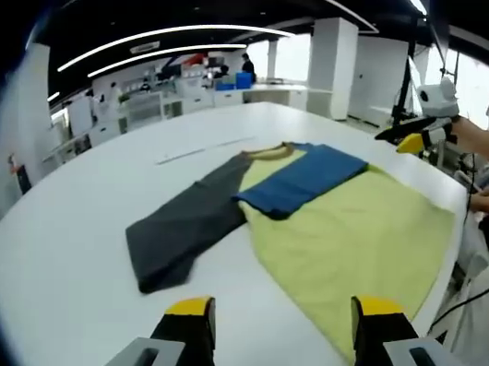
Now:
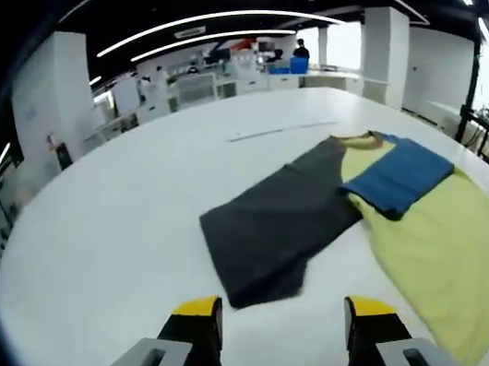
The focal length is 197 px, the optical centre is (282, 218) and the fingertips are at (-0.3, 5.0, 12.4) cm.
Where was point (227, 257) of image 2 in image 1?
[140, 259]
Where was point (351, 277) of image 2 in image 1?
[232, 269]
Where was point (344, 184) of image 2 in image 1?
[238, 193]
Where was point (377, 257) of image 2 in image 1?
[256, 252]
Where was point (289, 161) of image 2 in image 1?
[199, 178]
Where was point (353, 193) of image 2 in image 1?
[242, 200]
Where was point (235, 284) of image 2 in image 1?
[142, 277]
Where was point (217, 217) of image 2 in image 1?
[138, 228]
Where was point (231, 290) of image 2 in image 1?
[139, 283]
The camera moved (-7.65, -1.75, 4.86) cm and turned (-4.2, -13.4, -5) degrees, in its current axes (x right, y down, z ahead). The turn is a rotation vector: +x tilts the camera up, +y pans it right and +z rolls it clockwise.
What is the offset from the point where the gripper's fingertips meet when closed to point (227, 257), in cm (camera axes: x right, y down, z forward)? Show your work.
Same point in image 1: (140, 259)
Lens distortion: too large to triangulate
Estimated depth ≈ 19.1 cm
Right of the camera ≈ -5.6 cm
Down from the camera ≈ 4.0 cm
Offset = (right, down, depth) − fingertips = (-5.6, 4.0, 19.1) − (-0.3, 5.0, 12.4) = (-5.3, -1.0, 6.7) cm
If I closed now, would that point be between the fingertips? no
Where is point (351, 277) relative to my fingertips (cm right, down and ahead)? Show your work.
Same point in image 1: (232, 269)
Lens distortion: too large to triangulate
Estimated depth ≈ 17.1 cm
Right of the camera ≈ 6.5 cm
Down from the camera ≈ 5.6 cm
Offset = (right, down, depth) − fingertips = (6.5, 5.6, 17.1) − (-0.3, 5.0, 12.4) = (6.8, 0.6, 4.7) cm
If I closed now, would that point be between the fingertips? no
